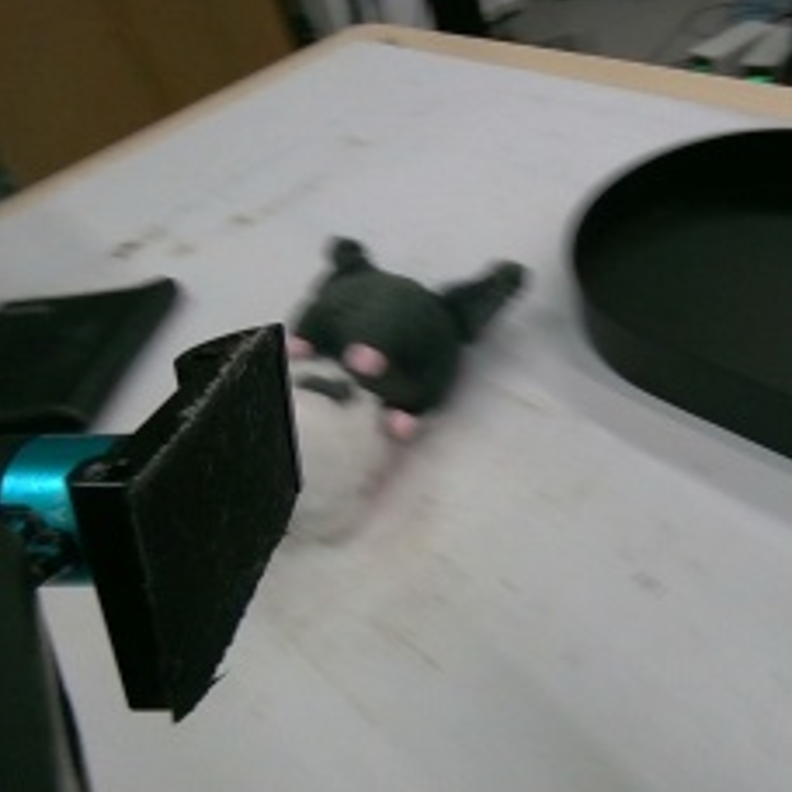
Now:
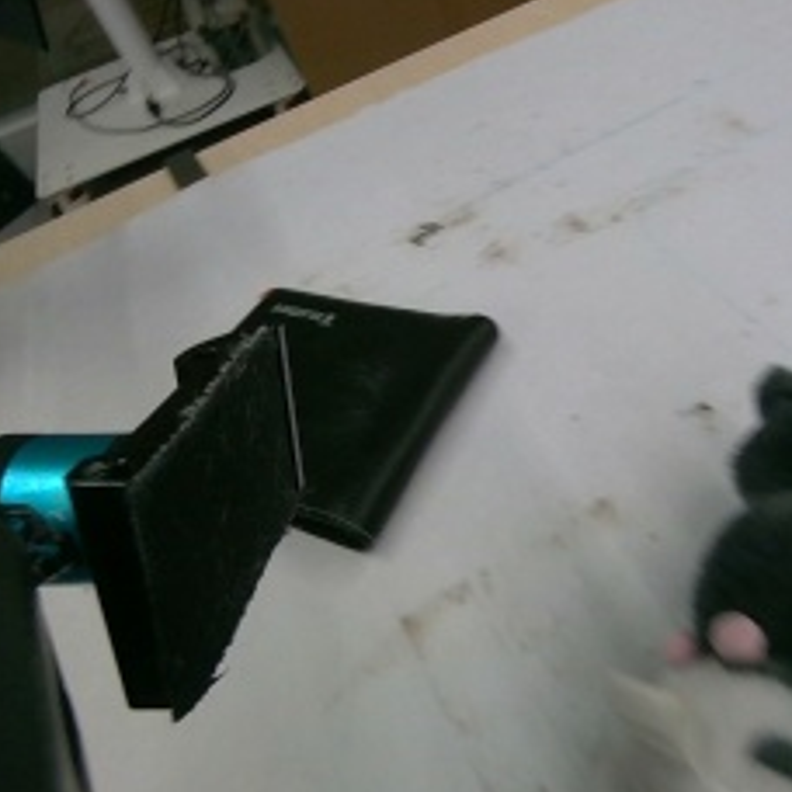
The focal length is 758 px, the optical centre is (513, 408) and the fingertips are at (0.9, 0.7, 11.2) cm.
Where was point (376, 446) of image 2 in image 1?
[88, 367]
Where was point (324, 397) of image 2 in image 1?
[51, 349]
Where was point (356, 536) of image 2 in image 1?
[72, 419]
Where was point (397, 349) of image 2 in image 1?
[101, 312]
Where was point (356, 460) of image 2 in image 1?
[72, 377]
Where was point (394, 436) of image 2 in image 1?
[102, 356]
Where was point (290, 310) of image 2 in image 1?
[18, 311]
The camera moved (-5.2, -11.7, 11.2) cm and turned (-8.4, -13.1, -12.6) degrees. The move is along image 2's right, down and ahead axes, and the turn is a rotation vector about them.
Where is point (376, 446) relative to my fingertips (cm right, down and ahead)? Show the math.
In image 1: (88, 367)
Lens distortion: small
Corrected for the turn = (88, 367) rotated by (8.4, 13.1, 12.6) degrees = (313, 195)
Shift in y = 195 - 446 = -251 px
Pixels from centre = 195 - 408 = -213 px
Depth = (focal length * move down - pixels from centre * move ahead) / shift = (758 * (-11.7) - (-213) * 11.2) / (-251) = (-8868.6 - (-2385.6)) / (-251) = -6483 / (-251) = 25.8 cm
Right of the camera = (x - centre x) * depth / focal length = (376 - 513) * 25.8 / 758 = -4.7 cm
Down from the camera = (y - centre y) * depth / focal length = (446 - 408) * 25.8 / 758 = 1.3 cm
From the fingertips = (right, down, depth) - fingertips = (-4.7, 1.3, 25.8) - (0.9, 0.7, 11.2) = (-5.6, 0.6, 14.6) cm
Would the fingertips close on that exact spot? no
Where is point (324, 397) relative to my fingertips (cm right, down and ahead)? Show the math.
In image 1: (51, 349)
Lens distortion: small
Corrected for the turn = (51, 349) rotated by (8.4, 13.1, 12.6) degrees = (285, 172)
Shift in y = 172 - 397 = -225 px
Pixels from centre = 172 - 408 = -236 px
Depth = (focal length * move down - pixels from centre * move ahead) / shift = (758 * (-11.7) - (-236) * 11.2) / (-225) = (-8868.6 - (-2643.2)) / (-225) = -6225.4 / (-225) = 27.7 cm
Right of the camera = (x - centre x) * depth / focal length = (324 - 513) * 27.7 / 758 = -6.9 cm
Down from the camera = (y - centre y) * depth / focal length = (397 - 408) * 27.7 / 758 = -0.4 cm
From the fingertips = (right, down, depth) - fingertips = (-6.9, -0.4, 27.7) - (0.9, 0.7, 11.2) = (-7.8, -1.1, 16.5) cm
Would the fingertips close on that exact spot? no
